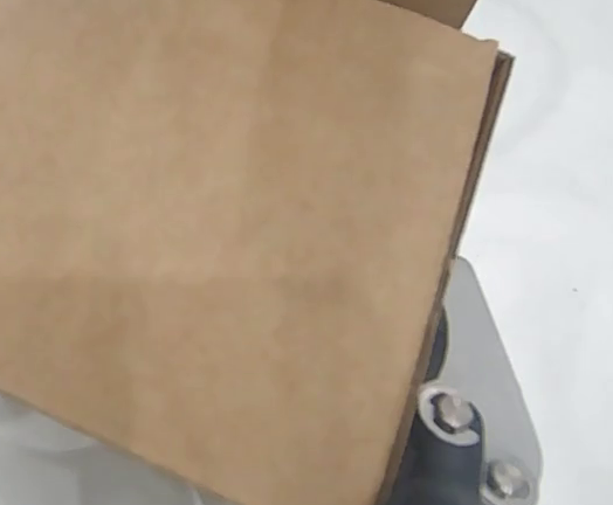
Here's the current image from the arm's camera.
As seen in the photo, which lies farther from the camera: point column 314, row 88 or point column 507, row 264?
point column 507, row 264
Depth reading at the carton @ column 186, row 227 (meters)?
approx. 0.079m
Point column 387, row 343 is it farther from camera than point column 84, row 443?
no
Say how far point column 25, row 373 is from the carton @ column 186, row 227. [meters]
approx. 0.030m
Estimate depth: point column 525, row 146. [meters]
approx. 0.195m
